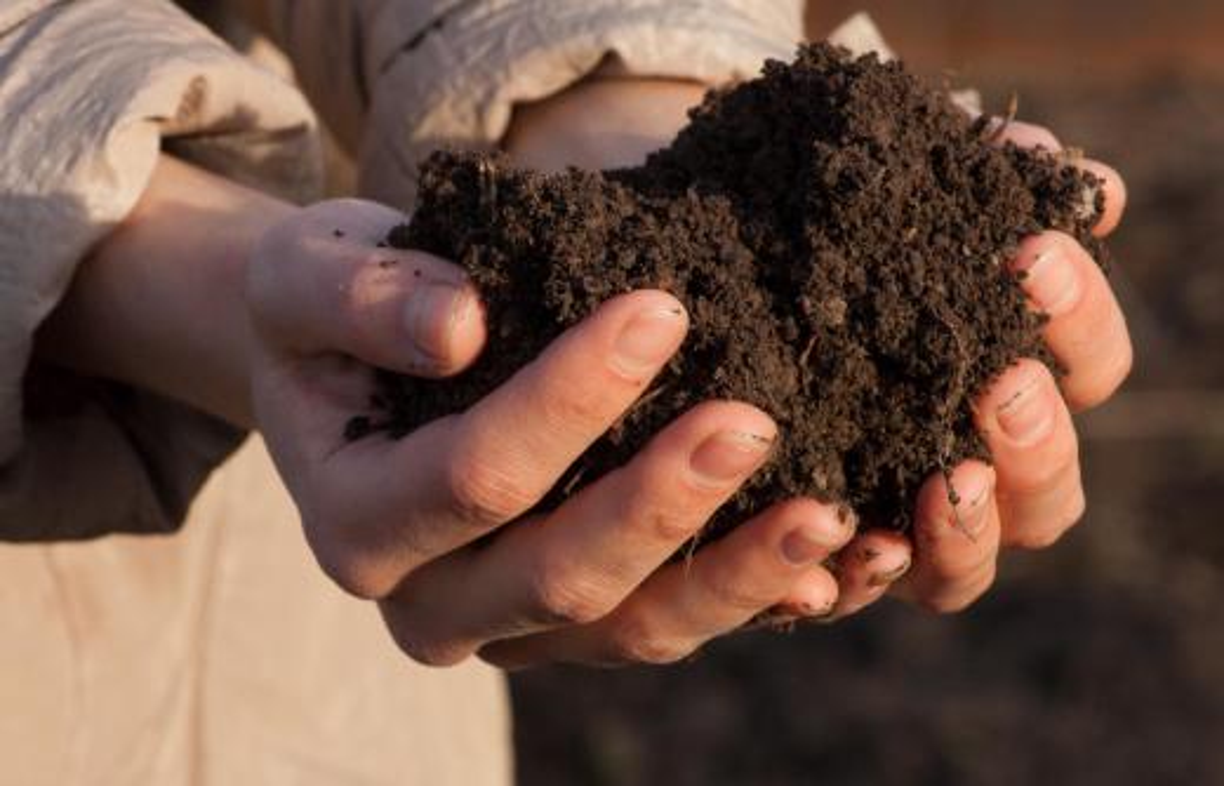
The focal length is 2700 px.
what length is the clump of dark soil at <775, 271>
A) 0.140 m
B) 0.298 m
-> A) 0.140 m
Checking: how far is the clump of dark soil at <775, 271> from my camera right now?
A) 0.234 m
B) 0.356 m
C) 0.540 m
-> C) 0.540 m
